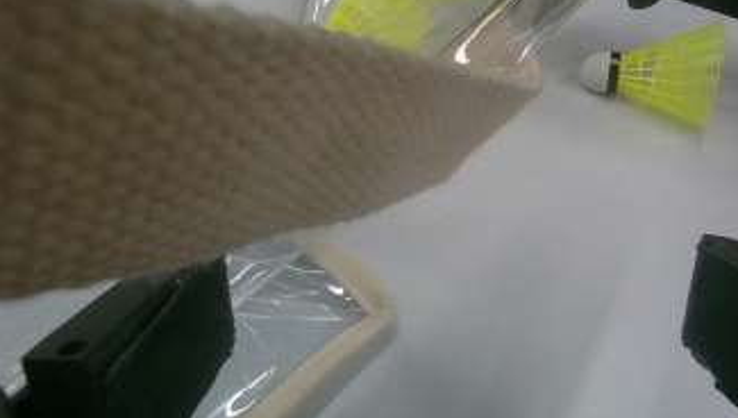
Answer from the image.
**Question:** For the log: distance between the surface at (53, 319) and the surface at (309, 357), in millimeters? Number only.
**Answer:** 83

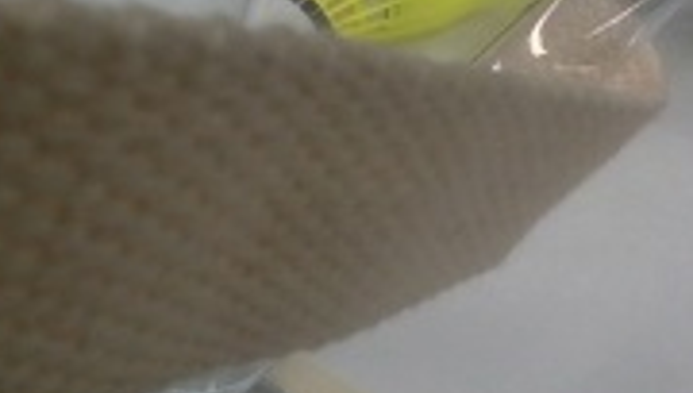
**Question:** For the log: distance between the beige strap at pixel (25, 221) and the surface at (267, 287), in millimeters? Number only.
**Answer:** 21

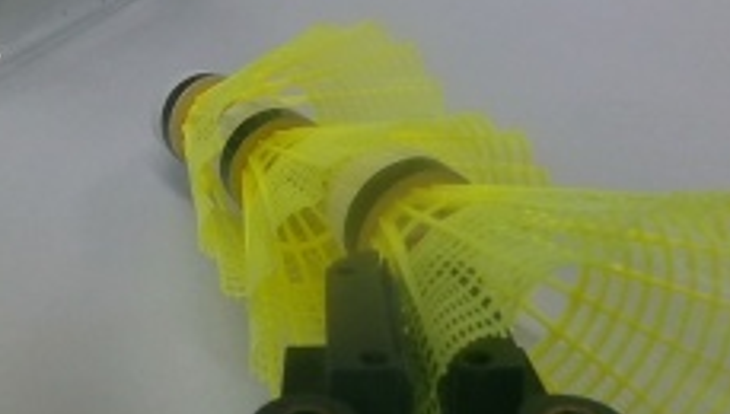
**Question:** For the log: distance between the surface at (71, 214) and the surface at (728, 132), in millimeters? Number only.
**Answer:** 180

